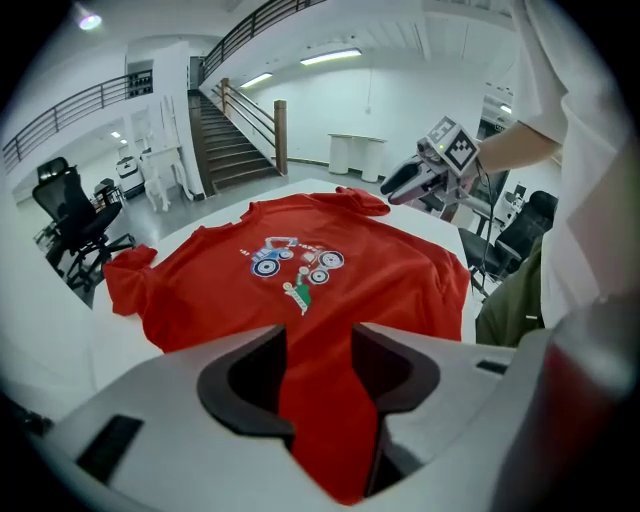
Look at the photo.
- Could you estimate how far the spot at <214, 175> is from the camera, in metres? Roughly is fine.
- 1.9m.
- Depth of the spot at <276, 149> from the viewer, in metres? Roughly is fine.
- 2.3m.
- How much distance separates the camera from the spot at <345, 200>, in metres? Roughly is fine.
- 0.4m.
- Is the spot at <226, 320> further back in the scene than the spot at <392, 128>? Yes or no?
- No.
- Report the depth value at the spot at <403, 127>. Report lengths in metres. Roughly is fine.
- 2.0m.
